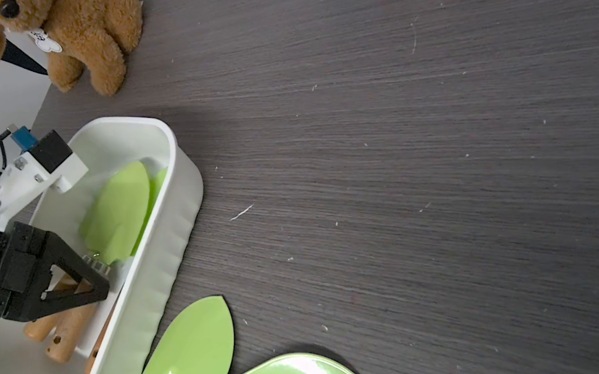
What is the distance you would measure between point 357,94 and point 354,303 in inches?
6.25

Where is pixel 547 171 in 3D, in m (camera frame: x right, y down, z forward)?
(0.142, -0.008, 0.249)

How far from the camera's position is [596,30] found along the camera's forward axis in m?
0.274

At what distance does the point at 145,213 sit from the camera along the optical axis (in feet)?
1.079

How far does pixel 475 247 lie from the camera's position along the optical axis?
244 millimetres

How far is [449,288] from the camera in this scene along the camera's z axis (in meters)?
0.239

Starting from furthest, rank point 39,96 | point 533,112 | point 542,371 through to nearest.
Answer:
point 39,96 → point 533,112 → point 542,371

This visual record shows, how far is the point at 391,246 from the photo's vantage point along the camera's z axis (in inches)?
10.26

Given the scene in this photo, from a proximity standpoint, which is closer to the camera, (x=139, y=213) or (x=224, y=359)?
(x=224, y=359)

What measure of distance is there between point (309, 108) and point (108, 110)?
28.7cm

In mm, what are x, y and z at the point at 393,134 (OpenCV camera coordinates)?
(66, -36, 293)

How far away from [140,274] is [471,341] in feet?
0.706

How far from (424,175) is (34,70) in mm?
648

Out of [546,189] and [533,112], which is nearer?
[546,189]

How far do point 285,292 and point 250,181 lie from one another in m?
0.099

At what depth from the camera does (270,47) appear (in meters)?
0.380

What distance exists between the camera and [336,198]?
288mm

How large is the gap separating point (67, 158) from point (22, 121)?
0.399 metres

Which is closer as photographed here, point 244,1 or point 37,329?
point 37,329

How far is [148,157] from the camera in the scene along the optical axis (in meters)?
0.360

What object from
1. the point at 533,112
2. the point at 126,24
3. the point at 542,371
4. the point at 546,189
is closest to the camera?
the point at 542,371

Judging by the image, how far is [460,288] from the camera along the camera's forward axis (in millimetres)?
238

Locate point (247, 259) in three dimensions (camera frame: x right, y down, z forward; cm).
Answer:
(-4.4, 5.6, 29.3)
